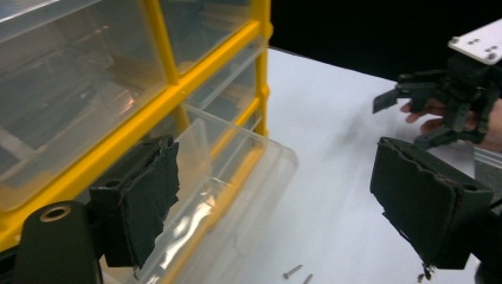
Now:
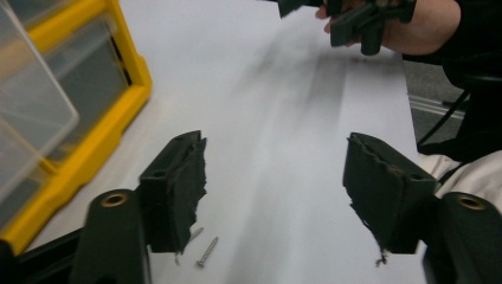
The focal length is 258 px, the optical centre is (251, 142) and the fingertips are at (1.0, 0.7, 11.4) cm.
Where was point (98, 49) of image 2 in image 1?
[243, 130]
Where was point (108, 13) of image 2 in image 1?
[259, 109]
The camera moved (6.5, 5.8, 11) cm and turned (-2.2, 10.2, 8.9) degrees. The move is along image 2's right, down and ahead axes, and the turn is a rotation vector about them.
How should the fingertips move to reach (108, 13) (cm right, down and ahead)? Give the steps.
Match in image 1: (259, 109)
Lens distortion: small
Without the rotation = (259, 109) rotated by (2.2, -10.2, -8.9) degrees = (207, 101)
Shift in x = 207 - 108 = 99 px
Pixels from centre = 207 - 251 = -44 px
Depth = (focal length * move right - pixels from centre * move ahead) / shift = (258 * 6.5 - (-44) * 11) / 99 = (1677 - (-484)) / 99 = 2161 / 99 = 21.8 cm
Right of the camera ≈ -12.2 cm
Down from the camera ≈ -11.0 cm
Offset = (right, down, depth) - fingertips = (-12.2, -11.0, 21.8) - (1.0, 0.7, 11.4) = (-13.2, -11.7, 10.4) cm
If I closed now, would that point be between the fingertips? no
